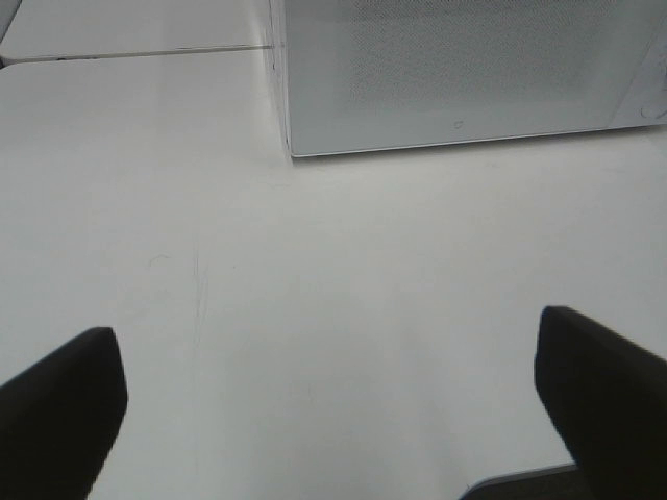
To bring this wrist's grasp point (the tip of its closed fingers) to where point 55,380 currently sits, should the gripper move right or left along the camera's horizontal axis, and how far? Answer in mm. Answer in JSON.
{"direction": "left", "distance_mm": 50}

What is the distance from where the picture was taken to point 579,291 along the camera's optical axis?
1.434 ft

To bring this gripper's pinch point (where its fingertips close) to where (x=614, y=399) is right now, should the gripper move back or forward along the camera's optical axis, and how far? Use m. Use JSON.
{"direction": "back", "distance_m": 0.027}

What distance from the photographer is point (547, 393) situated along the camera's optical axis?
0.12 metres

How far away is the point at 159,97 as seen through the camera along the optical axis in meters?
0.61

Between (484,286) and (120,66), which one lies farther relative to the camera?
(120,66)

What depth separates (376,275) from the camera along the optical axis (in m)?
0.45

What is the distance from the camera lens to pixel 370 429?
0.36 metres

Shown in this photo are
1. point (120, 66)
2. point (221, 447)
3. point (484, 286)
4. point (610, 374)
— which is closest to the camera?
point (610, 374)

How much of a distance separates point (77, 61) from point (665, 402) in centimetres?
73.0

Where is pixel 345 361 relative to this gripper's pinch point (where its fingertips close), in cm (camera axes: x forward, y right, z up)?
(27.0, 1.1, -7.1)

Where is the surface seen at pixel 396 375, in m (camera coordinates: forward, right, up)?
(0.384, 0.048, -0.111)

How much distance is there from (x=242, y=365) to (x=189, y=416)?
5.0 centimetres

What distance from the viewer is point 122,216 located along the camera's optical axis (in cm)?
48.6

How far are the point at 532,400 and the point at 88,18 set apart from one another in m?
0.74

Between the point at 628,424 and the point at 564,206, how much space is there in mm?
452

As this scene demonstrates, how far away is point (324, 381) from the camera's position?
380 mm

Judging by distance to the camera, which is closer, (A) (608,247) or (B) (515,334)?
(B) (515,334)

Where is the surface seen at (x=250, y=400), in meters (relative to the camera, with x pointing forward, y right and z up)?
(0.370, -0.058, -0.124)

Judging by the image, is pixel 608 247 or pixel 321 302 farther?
pixel 608 247

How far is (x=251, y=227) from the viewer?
1.571ft

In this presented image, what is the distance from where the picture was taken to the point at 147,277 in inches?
17.30

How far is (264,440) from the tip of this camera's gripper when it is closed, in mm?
261

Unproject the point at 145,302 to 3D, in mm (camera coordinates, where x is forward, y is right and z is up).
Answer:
(423, -152, -62)

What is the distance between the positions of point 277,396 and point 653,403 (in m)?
0.32

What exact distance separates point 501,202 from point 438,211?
0.07 m

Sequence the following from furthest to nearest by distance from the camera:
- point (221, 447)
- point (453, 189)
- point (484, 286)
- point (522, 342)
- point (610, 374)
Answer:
point (453, 189)
point (484, 286)
point (522, 342)
point (221, 447)
point (610, 374)
